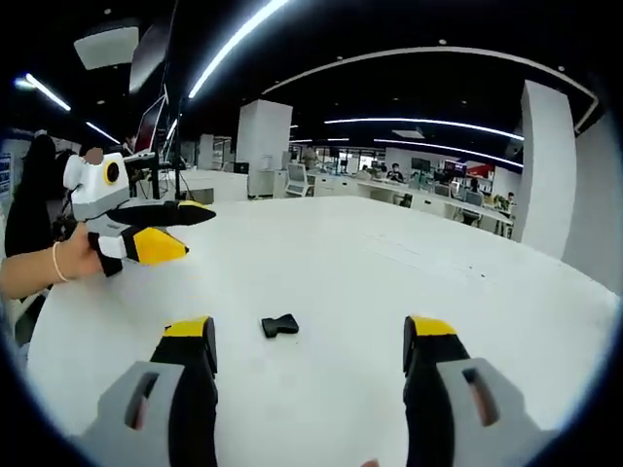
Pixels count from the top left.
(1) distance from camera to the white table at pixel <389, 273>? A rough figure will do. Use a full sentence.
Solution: Looking through the camera, the white table at pixel <389, 273> is about 0.3 metres away.
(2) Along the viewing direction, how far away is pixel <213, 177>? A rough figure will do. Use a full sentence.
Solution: The distance from the camera to pixel <213, 177> is 1.9 metres.
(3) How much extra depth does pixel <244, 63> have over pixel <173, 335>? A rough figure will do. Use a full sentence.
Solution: The distance from the camera to pixel <244, 63> minus the distance to pixel <173, 335> comes out to 2.5 metres.
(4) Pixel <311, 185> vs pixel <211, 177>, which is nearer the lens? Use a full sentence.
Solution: Weighing pixel <311, 185> against pixel <211, 177> for camera distance, the nearer is pixel <211, 177>.
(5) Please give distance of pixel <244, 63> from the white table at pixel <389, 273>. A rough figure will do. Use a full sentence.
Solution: The direct distance between pixel <244, 63> and the white table at pixel <389, 273> works out to 4.1 metres.
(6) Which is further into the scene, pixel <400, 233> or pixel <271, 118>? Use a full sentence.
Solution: Of pixel <400, 233> and pixel <271, 118>, the camera is farther from pixel <271, 118>.
